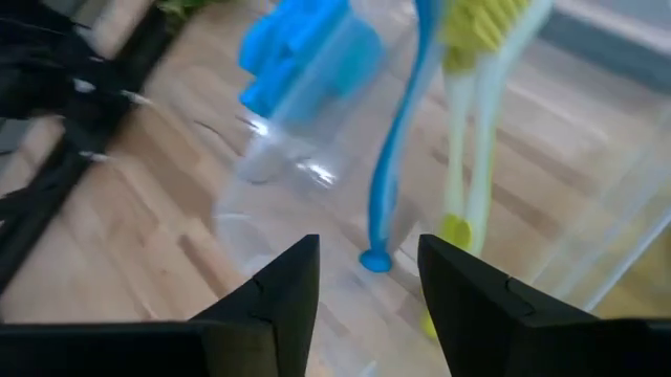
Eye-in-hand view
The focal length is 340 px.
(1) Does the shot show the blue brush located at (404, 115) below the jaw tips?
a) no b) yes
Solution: a
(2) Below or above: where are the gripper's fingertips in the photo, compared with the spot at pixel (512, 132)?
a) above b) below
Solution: b
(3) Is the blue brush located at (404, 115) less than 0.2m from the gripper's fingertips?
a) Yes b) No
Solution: a
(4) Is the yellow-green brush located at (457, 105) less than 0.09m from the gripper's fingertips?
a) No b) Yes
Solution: a
